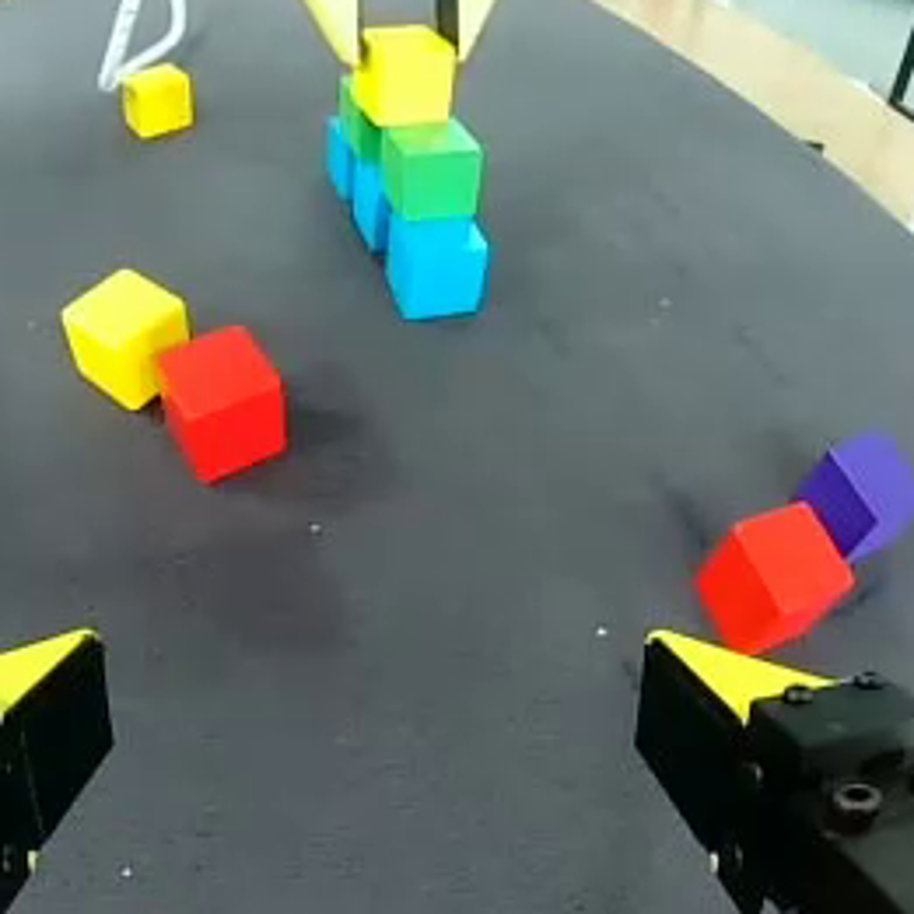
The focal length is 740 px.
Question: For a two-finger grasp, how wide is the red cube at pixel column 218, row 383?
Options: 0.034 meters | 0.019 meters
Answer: 0.034 meters

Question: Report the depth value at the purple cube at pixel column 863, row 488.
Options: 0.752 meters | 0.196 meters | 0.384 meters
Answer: 0.196 meters

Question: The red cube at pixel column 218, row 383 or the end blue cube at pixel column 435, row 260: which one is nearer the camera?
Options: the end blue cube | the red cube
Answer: the red cube

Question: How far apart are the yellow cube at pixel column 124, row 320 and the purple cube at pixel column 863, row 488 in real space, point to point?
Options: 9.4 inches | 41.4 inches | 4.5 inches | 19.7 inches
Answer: 9.4 inches

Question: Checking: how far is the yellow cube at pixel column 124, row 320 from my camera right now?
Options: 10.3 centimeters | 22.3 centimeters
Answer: 22.3 centimeters

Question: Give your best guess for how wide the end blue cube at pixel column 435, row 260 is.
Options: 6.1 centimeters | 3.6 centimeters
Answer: 3.6 centimeters

